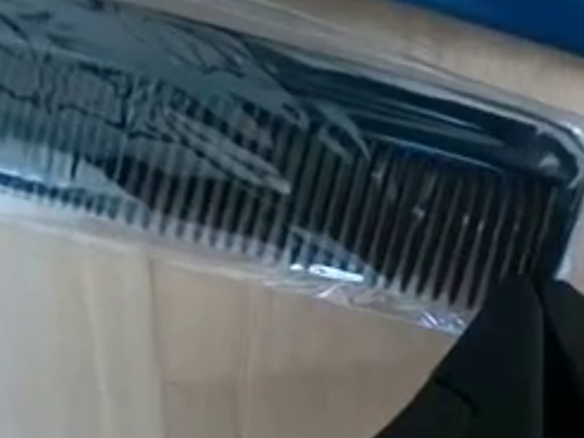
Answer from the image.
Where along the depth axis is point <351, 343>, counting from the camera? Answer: 10.5 cm from the camera.
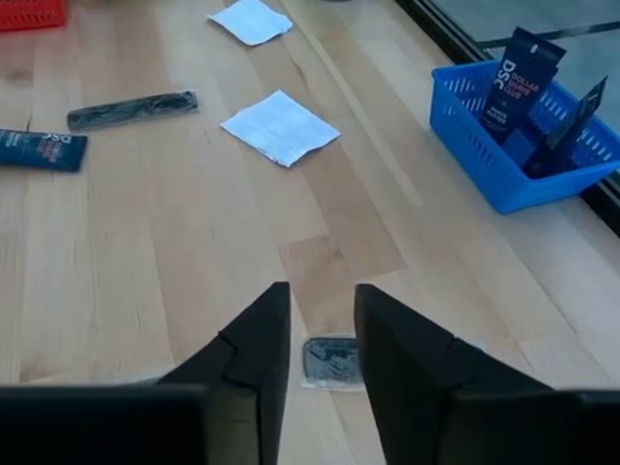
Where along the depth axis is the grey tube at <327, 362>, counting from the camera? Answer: 28.2 cm from the camera.
